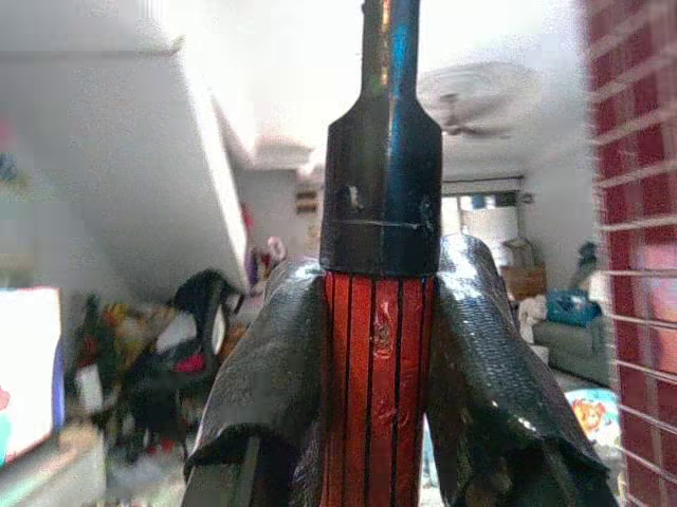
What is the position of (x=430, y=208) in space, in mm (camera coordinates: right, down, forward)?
(15, -8, 73)

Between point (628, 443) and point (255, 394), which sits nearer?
point (255, 394)

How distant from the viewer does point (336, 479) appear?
82 millimetres

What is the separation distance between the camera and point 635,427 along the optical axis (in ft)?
1.438

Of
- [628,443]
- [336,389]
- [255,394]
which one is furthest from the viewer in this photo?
[628,443]

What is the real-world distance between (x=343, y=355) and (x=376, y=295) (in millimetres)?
13

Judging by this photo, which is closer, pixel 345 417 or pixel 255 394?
pixel 255 394

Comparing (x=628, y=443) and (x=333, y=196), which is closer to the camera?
(x=333, y=196)

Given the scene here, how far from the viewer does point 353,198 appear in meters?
0.073

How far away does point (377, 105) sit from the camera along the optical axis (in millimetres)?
70

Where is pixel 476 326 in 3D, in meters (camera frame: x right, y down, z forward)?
(0.021, 0.011, 0.066)

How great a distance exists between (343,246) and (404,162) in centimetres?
1.7

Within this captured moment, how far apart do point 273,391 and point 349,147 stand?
0.134 ft

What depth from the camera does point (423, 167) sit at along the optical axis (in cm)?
7.1

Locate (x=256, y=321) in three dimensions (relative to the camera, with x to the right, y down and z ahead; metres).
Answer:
(-0.014, 0.011, 0.072)

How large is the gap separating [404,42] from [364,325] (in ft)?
0.156

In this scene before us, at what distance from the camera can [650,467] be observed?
421 mm

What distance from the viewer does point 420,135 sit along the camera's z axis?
0.070m

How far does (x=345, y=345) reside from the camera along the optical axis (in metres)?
0.076

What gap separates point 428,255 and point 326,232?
1.8 centimetres

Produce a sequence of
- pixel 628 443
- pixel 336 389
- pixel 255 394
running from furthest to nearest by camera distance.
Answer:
pixel 628 443 > pixel 336 389 > pixel 255 394

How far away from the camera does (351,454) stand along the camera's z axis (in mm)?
80
